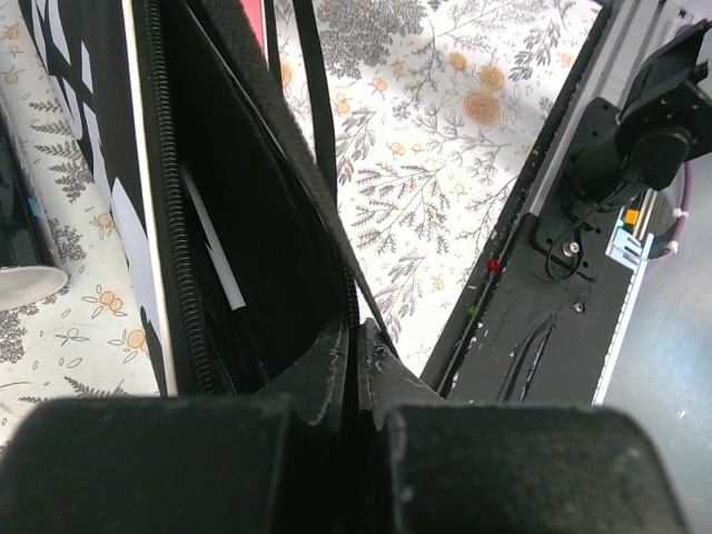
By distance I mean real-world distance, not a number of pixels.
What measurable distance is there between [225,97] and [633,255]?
1.392 ft

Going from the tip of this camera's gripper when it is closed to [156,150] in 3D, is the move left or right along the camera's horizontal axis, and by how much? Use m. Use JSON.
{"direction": "left", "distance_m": 0.053}

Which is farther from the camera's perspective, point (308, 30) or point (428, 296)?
point (308, 30)

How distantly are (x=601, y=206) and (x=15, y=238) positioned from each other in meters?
0.460

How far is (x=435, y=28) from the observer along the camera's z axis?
0.446m

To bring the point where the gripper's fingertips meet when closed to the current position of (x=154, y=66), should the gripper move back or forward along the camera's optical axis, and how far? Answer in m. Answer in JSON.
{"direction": "back", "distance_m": 0.030}

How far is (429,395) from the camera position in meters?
0.084

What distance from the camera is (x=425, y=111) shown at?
415 millimetres

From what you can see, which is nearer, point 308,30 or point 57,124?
point 57,124

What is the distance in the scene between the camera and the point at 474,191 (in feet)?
1.323

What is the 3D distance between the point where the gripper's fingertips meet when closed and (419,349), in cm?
21.4

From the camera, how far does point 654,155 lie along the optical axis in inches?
12.80

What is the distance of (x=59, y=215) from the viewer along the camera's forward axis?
0.318 m

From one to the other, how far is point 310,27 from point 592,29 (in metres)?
0.337

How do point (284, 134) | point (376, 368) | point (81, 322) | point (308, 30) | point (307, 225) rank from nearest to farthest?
point (376, 368), point (284, 134), point (307, 225), point (81, 322), point (308, 30)

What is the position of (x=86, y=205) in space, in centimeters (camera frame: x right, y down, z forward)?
(-20.5, -5.0, 32.4)

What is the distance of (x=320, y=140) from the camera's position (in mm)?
380

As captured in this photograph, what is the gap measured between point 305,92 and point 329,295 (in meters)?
0.306

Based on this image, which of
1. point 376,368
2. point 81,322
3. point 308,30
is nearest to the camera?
point 376,368

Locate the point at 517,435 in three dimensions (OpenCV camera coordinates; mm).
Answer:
(12, 12, 33)

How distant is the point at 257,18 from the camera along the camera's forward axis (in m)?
0.377

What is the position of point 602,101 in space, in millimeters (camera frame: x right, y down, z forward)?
(260, -180, 456)

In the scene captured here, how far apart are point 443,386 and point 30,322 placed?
1.002ft

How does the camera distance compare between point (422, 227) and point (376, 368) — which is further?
point (422, 227)

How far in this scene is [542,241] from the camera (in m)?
0.394

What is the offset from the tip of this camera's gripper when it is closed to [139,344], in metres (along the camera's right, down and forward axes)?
(-0.154, 0.033, 0.158)

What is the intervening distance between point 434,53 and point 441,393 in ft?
1.085
